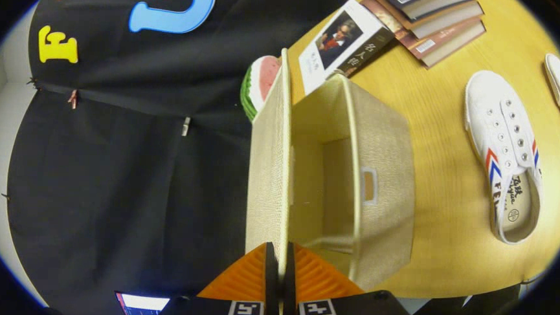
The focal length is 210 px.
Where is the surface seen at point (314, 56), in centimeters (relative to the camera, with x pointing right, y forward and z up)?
(8.6, 47.8, 29.4)

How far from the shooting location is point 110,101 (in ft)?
2.867

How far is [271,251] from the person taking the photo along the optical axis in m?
0.131

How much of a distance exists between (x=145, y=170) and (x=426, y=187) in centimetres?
113.5

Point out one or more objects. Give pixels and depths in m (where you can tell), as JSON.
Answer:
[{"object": "black cloth wall", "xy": [120, 176], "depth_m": 0.852}, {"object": "box lid", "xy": [269, 176]}]

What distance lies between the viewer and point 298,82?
0.607 metres

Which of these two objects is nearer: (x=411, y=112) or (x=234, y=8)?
(x=411, y=112)

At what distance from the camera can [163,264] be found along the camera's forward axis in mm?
834

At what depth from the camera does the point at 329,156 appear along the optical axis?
1.464 ft

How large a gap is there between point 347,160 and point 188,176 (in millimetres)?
904

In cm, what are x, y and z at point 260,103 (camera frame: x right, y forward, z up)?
(-5.2, 54.8, 16.4)

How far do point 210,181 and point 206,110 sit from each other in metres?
0.447

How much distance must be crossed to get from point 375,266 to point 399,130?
21.6cm

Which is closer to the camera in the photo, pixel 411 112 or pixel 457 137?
pixel 457 137

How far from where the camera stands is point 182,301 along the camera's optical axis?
6.2 cm

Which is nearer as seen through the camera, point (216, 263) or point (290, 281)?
point (290, 281)

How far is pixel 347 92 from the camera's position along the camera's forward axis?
214 mm

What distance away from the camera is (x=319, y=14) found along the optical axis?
60.6 cm
